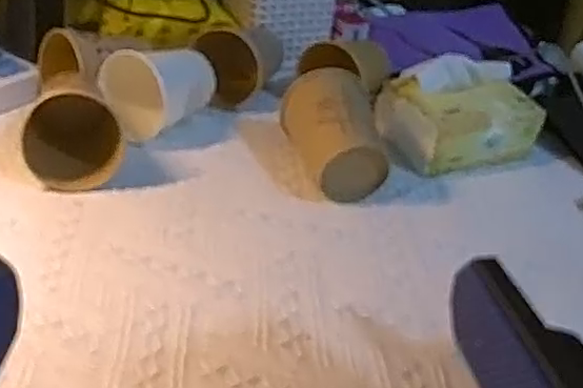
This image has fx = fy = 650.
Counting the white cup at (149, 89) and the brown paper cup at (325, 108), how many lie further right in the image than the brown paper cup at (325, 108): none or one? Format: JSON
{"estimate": "none"}

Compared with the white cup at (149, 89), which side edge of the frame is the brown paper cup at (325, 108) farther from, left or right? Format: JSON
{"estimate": "left"}

